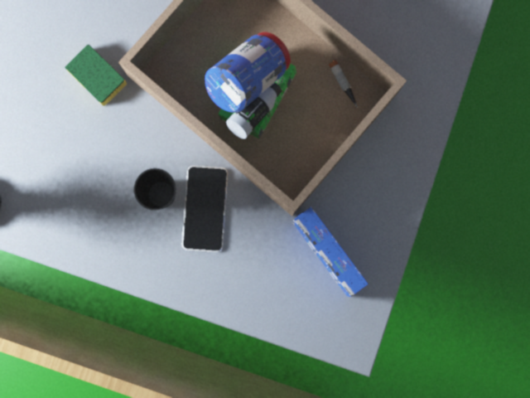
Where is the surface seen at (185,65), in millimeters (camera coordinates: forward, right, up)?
(1879, -146, 248)

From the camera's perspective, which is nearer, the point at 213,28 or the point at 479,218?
the point at 213,28

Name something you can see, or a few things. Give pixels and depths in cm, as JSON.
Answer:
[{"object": "bottle", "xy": [253, 112], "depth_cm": 174.5}, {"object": "box", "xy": [330, 252], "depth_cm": 175.9}]

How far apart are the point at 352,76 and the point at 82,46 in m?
0.504

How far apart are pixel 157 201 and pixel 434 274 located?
93.1 centimetres

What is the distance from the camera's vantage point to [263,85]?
170.9 cm

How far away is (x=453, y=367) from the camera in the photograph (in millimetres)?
2510

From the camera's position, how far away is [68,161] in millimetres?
1868

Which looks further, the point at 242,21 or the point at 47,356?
the point at 242,21

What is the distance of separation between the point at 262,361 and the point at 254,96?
3.254 ft

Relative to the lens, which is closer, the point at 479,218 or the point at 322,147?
the point at 322,147

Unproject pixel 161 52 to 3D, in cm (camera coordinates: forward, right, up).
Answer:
(188.1, -19.3, 27.1)

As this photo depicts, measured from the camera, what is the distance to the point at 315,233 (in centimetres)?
176.2

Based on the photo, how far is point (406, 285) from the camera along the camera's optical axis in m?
2.527

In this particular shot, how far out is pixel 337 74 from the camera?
1.862 meters

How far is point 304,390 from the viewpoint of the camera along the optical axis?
2506mm

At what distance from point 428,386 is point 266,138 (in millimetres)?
948

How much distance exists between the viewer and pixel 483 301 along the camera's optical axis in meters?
2.523
